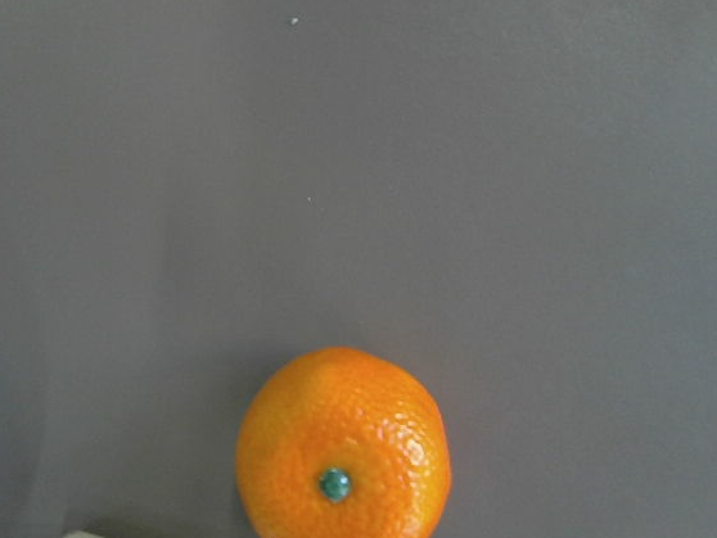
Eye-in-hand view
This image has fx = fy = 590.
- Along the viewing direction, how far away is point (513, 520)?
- Approximately 22.4 cm.
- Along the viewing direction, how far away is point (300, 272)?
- Approximately 23.6 cm.
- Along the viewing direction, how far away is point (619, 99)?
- Approximately 22.5 cm.
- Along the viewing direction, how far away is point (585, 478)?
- Approximately 22.2 cm.
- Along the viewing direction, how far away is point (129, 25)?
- Approximately 24.8 cm.
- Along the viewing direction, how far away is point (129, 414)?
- Approximately 24.2 cm.
